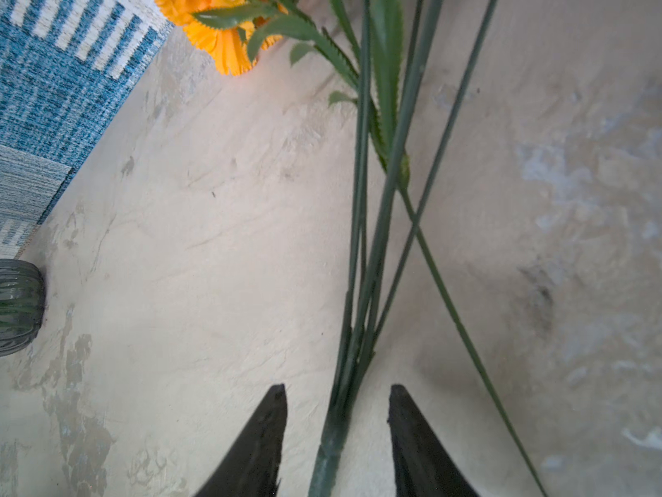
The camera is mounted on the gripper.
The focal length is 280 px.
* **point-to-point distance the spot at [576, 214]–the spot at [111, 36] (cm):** 37.6
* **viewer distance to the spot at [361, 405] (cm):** 12.0
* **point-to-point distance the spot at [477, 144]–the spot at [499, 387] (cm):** 8.3
